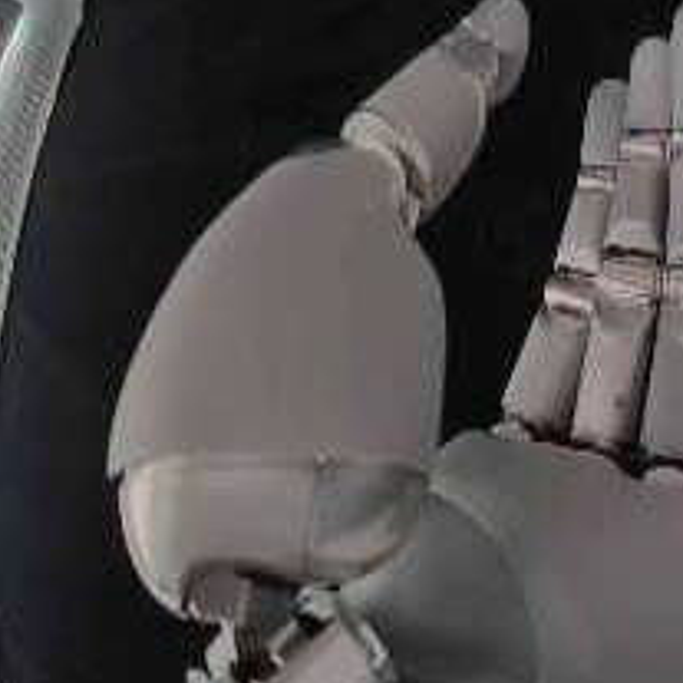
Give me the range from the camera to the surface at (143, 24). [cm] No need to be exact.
141 centimeters

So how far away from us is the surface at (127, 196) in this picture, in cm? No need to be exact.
127 centimeters

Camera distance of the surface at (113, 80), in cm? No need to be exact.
143 centimeters

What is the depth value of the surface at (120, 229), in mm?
1265 millimeters

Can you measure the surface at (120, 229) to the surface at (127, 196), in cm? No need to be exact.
8 centimeters

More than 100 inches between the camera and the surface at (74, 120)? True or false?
false

